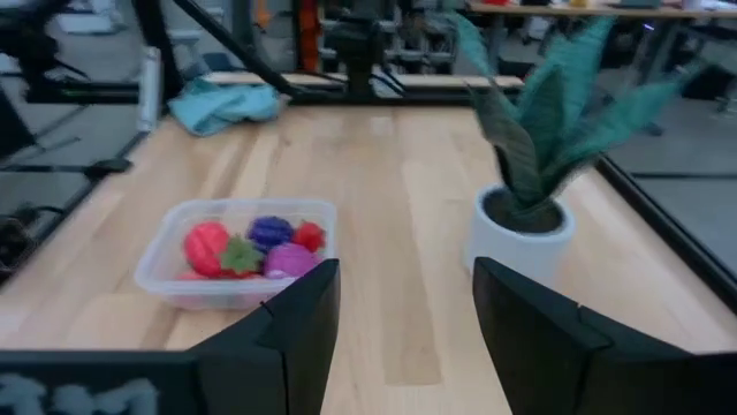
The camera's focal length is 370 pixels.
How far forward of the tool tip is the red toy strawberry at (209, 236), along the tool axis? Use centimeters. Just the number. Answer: 23.4
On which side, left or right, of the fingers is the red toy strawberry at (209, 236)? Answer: left
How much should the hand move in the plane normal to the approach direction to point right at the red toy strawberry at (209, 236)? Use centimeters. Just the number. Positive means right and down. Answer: -16.9, 9.6
